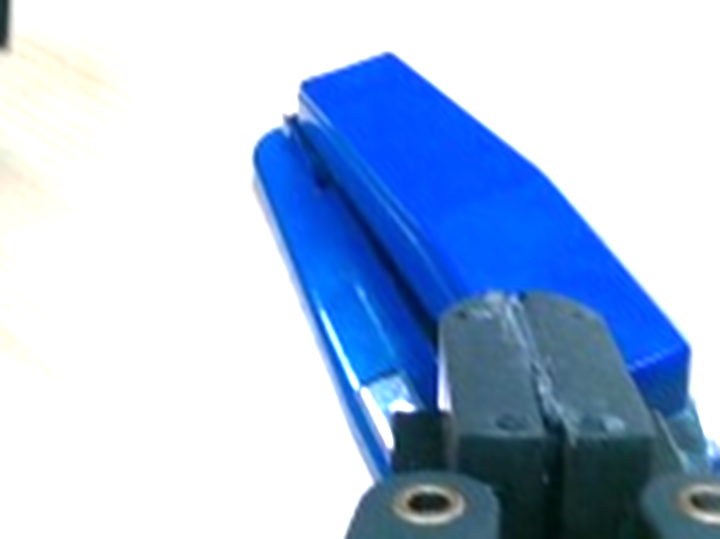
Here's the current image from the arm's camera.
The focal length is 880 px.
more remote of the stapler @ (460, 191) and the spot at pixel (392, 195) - the spot at pixel (392, 195)
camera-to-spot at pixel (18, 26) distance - 28.9 cm
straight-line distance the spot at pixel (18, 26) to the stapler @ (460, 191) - 21.3 cm
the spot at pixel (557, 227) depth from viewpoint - 11.3 cm
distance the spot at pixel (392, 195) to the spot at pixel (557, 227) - 4.9 cm
